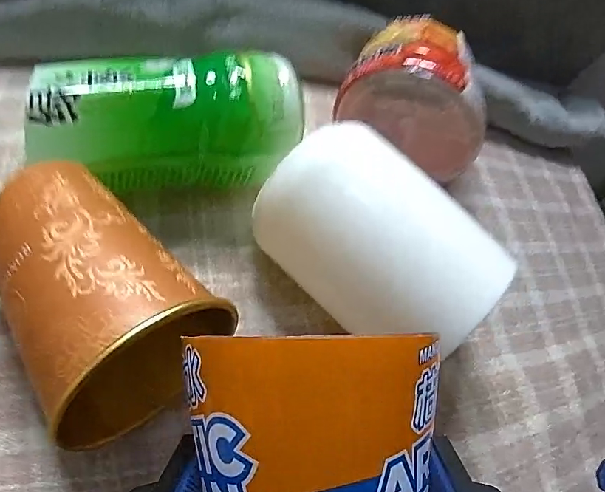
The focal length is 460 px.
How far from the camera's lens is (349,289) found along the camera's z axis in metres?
0.17

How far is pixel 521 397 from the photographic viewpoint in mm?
222

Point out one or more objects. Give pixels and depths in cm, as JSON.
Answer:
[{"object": "green bottle-cup", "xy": [170, 117], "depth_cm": 16.9}, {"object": "orange-red labelled cup", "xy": [414, 86], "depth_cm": 21.5}, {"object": "copper patterned cup", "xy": [96, 295], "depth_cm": 11.2}, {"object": "white cup", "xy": [376, 235], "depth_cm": 16.1}, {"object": "grey blanket", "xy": [28, 12], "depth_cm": 20.5}]

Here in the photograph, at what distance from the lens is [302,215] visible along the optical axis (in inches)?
6.62

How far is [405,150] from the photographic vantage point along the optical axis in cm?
24.2

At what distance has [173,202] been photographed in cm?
21.2

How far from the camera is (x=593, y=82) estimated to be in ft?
1.34

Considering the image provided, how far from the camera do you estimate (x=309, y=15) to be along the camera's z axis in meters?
0.27

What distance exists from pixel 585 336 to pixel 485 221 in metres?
0.11

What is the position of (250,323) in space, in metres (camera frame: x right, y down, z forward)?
(-0.023, 0.033, 0.193)

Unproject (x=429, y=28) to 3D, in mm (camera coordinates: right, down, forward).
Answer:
(75, -138, 252)

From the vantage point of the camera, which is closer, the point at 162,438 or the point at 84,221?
the point at 84,221

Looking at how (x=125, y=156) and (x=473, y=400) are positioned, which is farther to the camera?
(x=473, y=400)

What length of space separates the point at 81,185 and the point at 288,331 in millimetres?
107

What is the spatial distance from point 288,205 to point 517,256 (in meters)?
0.19

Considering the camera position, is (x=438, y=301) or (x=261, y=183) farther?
(x=261, y=183)

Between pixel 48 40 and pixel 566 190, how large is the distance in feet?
1.38

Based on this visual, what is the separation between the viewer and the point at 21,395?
142mm
